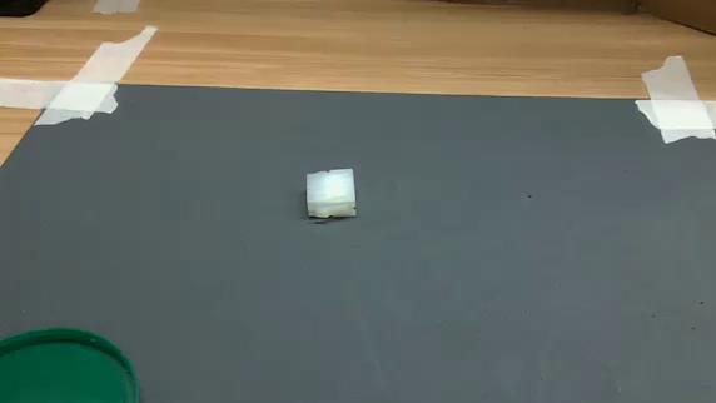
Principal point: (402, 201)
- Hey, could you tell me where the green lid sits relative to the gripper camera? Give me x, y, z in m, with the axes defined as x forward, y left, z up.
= (0.306, 0.133, -0.073)
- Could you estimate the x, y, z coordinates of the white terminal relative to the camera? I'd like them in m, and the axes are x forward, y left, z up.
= (0.387, 0.037, 0.007)
